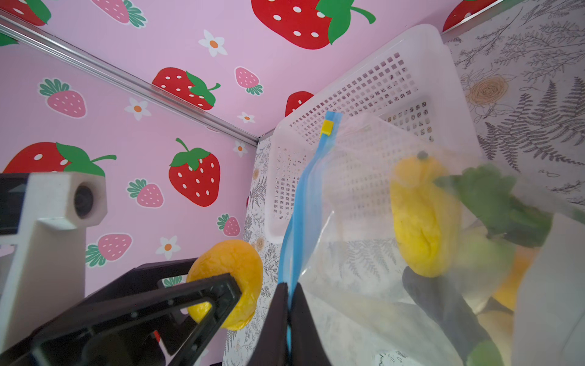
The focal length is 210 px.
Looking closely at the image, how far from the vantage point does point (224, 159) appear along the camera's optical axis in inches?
30.14

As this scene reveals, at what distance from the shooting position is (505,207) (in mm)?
216

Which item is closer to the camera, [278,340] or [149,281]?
[278,340]

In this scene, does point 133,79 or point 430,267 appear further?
point 133,79

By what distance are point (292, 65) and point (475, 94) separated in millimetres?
360

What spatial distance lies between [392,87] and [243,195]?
0.602m

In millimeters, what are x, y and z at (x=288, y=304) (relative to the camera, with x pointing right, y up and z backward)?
(0, -47, -82)

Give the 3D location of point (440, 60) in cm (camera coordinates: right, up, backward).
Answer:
(18.3, 13.3, -24.7)

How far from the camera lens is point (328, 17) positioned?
0.386 metres

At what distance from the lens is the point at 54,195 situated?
114mm

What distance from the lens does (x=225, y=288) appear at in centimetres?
11.9

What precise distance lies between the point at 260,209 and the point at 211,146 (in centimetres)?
29.0

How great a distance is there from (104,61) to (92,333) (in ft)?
2.351

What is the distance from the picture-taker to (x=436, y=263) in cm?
21.2

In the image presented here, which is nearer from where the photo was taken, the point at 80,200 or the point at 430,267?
the point at 80,200

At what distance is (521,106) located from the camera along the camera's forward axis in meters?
0.257

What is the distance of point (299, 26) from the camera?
0.409m
